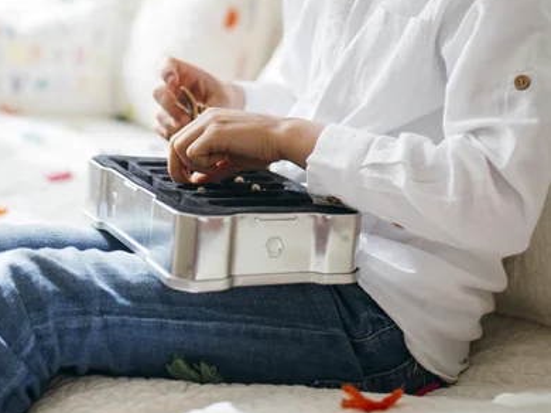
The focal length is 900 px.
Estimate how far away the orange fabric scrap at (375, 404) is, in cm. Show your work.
Opposite edges: (342, 392), (402, 395)
Actual size: about 4.9 cm
Size in the image = sqrt((402 - 342)^2 + (395 - 392)^2) = 60 px
Depth = focal length * actual size / size in the image = 900 * 4.9 / 60 = 73.5 cm
